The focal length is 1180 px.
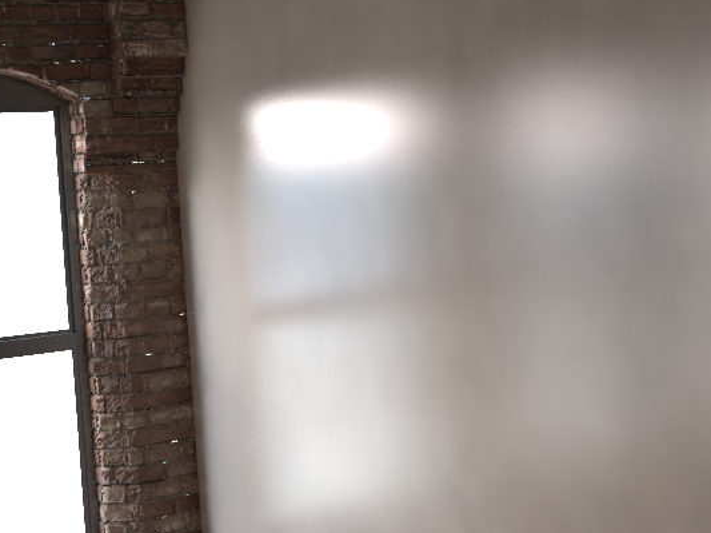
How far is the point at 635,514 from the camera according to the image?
2.70 meters

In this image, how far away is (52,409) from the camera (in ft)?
16.4

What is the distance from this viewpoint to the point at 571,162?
2777 millimetres

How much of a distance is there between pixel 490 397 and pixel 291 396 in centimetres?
124

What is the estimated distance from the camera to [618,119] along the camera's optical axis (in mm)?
2622

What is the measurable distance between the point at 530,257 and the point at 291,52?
4.67 ft

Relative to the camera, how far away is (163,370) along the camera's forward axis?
5.06m

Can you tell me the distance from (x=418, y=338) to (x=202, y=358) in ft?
5.74

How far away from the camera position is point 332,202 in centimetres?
384

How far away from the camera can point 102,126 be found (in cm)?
483

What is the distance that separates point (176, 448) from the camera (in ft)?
16.7

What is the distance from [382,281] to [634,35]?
1.30 m

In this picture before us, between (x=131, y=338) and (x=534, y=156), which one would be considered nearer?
(x=534, y=156)

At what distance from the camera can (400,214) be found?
3.48 metres

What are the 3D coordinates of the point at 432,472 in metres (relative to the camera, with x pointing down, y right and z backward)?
(0.60, 0.23, -3.45)

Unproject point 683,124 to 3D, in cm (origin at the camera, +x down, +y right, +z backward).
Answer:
(-30, 69, -245)

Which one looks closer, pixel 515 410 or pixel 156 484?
pixel 515 410

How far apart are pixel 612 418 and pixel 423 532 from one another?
38.9 inches

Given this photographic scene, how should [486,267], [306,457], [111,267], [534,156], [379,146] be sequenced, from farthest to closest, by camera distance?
[111,267], [306,457], [379,146], [486,267], [534,156]

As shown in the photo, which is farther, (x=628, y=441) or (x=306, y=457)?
(x=306, y=457)

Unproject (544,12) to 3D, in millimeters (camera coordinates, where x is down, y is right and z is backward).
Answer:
(-608, 454, -2809)

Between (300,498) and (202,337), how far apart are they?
3.24ft

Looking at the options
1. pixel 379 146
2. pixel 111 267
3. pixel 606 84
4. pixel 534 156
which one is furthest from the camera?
pixel 111 267
